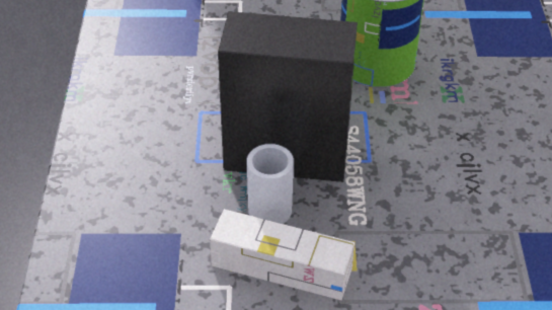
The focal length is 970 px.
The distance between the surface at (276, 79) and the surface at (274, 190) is 87 mm.
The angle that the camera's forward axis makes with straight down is 43 degrees.
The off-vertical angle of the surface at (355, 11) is 0 degrees.
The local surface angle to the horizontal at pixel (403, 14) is 90 degrees.
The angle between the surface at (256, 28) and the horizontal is 0 degrees.
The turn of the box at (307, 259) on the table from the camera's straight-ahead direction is 72 degrees.
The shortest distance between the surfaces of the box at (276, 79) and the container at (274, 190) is 19 mm.
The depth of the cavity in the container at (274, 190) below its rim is 56 mm.
